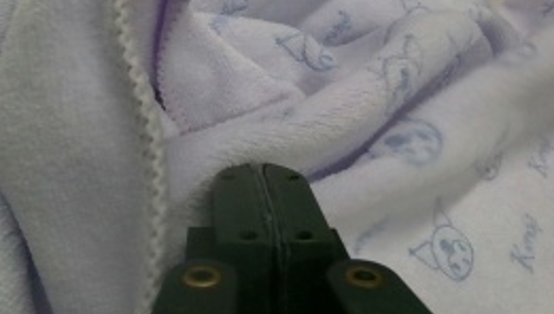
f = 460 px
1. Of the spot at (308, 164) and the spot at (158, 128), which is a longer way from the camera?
spot at (308, 164)
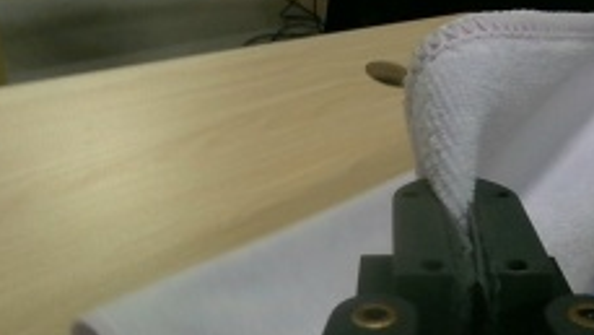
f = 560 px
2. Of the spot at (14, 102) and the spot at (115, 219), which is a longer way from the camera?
spot at (14, 102)
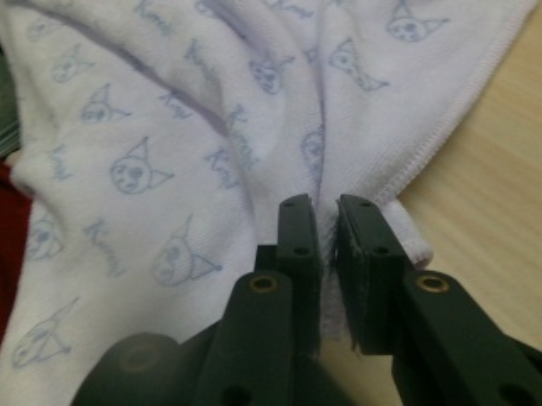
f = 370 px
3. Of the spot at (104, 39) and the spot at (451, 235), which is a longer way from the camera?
spot at (104, 39)
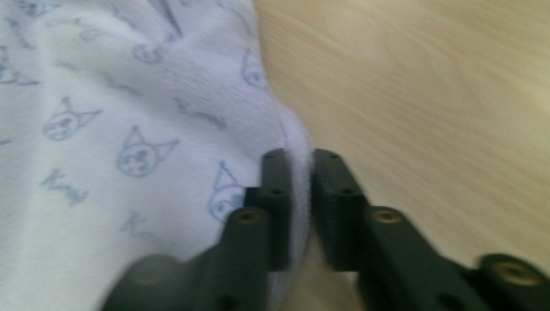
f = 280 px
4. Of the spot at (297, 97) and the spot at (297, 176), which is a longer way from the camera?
spot at (297, 97)
